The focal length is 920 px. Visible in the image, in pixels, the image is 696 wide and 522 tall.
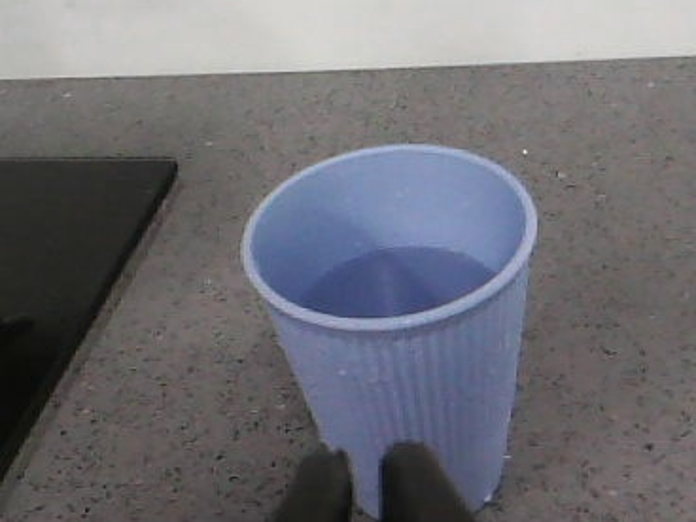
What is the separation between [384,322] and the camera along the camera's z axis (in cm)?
23.1

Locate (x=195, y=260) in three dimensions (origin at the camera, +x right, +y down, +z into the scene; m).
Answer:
(-0.072, 0.000, 0.438)

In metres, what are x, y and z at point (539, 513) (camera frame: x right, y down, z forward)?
(0.063, 0.083, 0.303)

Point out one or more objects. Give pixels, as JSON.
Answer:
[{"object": "pale blue ribbed cup", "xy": [401, 314]}]

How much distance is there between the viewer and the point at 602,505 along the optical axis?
11.90 inches

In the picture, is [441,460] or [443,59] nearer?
[441,460]

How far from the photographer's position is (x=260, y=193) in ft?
1.546

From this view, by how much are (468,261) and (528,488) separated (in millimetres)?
81

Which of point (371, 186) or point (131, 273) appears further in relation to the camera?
point (131, 273)

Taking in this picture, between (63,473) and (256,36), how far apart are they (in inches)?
12.11

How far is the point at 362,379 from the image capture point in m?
0.247

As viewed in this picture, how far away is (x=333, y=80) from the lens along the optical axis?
548mm

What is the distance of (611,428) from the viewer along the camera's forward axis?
1.068 ft

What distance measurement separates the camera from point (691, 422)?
0.322m

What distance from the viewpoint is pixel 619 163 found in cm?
44.6

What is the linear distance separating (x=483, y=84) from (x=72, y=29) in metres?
0.259

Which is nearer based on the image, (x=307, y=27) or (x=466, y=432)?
(x=466, y=432)

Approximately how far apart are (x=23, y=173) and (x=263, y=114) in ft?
0.437
